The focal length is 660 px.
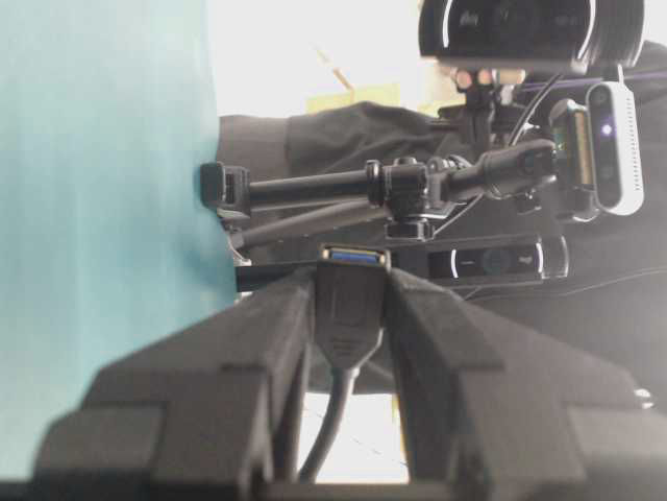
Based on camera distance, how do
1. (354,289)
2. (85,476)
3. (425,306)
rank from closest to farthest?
(85,476) → (425,306) → (354,289)

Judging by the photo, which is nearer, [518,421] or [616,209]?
[518,421]

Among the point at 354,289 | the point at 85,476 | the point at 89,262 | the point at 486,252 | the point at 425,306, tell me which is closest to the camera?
the point at 85,476

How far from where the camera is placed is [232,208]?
1.807ft

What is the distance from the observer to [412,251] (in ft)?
1.645

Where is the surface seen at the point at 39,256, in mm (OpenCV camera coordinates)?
(-148, 5, 346)

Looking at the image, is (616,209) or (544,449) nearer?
(544,449)

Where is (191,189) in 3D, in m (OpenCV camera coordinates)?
(-0.102, -0.045, 0.519)

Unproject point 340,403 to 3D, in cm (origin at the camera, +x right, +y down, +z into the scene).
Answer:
(0.4, 3.9, 16.5)

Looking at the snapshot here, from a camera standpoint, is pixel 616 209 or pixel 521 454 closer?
pixel 521 454

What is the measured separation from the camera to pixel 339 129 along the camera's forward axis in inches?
36.30

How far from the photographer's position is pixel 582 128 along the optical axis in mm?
471

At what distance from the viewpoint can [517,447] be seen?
0.221 feet

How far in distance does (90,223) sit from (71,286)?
0.135 feet

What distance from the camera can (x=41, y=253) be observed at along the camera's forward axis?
1.142 feet

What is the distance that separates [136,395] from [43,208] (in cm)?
30.7

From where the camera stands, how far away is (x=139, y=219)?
0.444 meters

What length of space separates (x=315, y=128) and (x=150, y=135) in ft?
1.605

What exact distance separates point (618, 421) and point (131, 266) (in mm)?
393

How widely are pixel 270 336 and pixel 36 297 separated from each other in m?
0.287

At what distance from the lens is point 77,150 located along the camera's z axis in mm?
383

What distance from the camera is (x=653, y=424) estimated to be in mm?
71

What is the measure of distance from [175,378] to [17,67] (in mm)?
312
